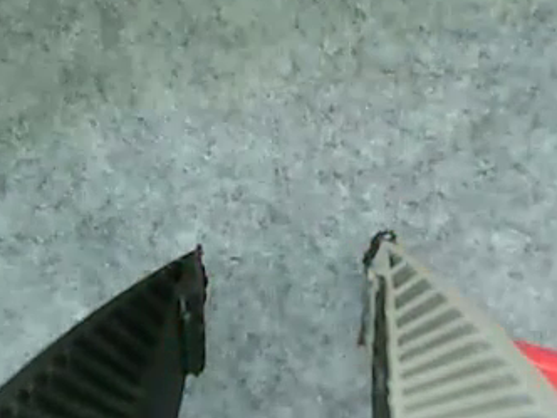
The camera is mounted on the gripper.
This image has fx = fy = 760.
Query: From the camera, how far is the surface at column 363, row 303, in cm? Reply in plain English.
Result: The distance from the camera to the surface at column 363, row 303 is 12.6 centimetres.
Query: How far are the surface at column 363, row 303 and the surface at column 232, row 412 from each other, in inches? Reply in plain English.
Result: Measured in 3D, the distance from the surface at column 363, row 303 to the surface at column 232, row 412 is 1.2 inches.
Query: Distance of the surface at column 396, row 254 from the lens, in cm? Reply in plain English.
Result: Relative to the camera, the surface at column 396, row 254 sits at a depth of 12.4 centimetres.
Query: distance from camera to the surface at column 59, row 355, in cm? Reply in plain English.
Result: From where the picture was taken, the surface at column 59, row 355 is about 10.1 centimetres away.
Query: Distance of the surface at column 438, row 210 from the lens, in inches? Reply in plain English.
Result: In camera coordinates, the surface at column 438, row 210 has a depth of 5.0 inches.
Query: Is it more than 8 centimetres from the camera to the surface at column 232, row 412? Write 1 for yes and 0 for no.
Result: 1
